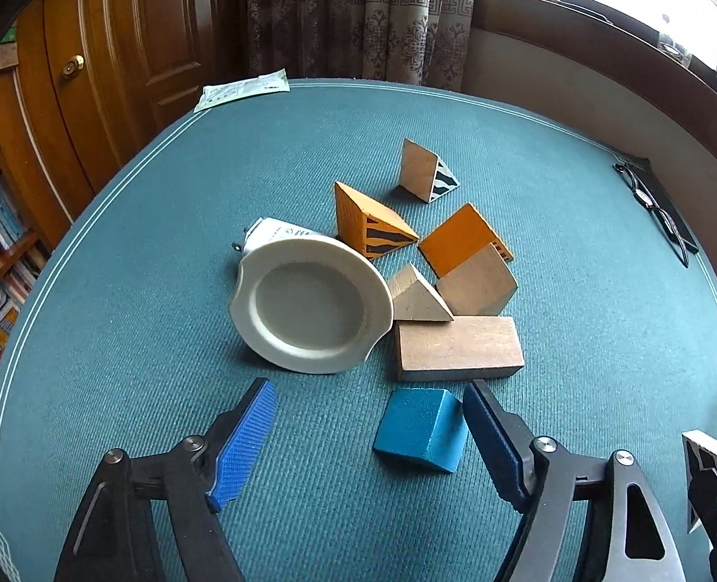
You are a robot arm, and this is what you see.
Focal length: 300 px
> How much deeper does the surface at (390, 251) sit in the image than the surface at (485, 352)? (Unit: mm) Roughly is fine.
50
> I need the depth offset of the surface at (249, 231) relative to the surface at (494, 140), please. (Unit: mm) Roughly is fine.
-122
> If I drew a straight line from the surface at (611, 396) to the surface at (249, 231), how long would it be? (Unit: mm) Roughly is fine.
229
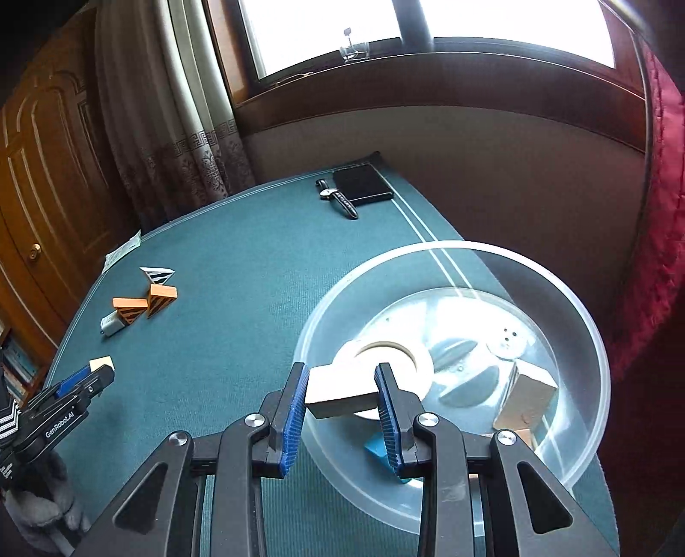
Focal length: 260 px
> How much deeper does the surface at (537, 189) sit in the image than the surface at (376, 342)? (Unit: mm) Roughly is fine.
194
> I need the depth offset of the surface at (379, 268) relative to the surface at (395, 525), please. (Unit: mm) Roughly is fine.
137
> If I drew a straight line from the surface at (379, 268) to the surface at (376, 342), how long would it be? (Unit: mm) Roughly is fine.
72
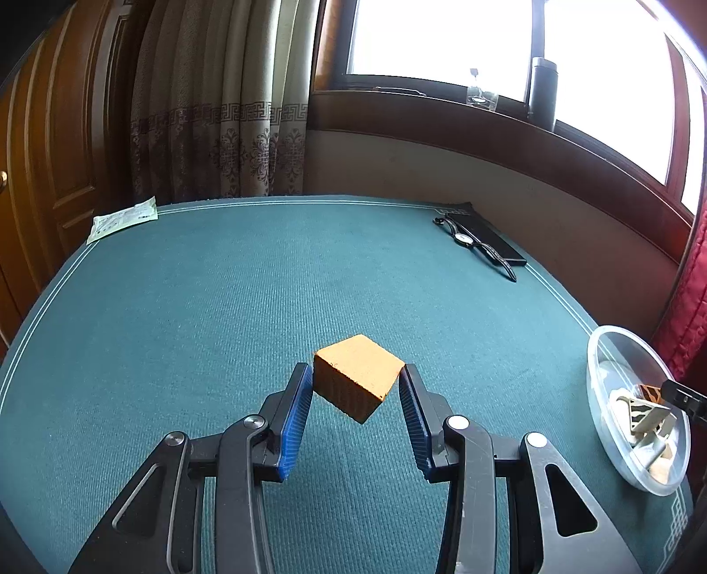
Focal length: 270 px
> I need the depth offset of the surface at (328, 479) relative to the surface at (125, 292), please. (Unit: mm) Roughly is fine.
-89
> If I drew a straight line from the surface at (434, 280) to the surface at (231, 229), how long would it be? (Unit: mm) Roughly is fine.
278
